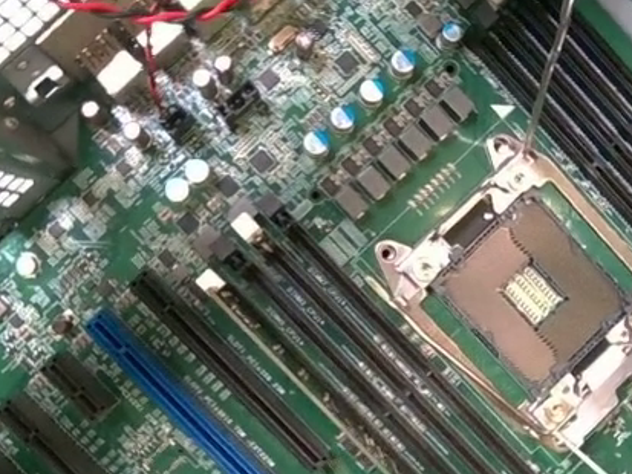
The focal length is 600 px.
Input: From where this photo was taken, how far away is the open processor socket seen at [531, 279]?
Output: 215 mm
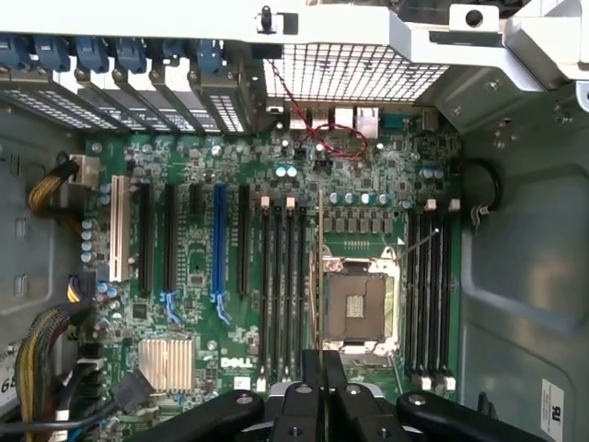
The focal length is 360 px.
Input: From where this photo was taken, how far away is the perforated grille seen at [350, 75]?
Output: 225 mm
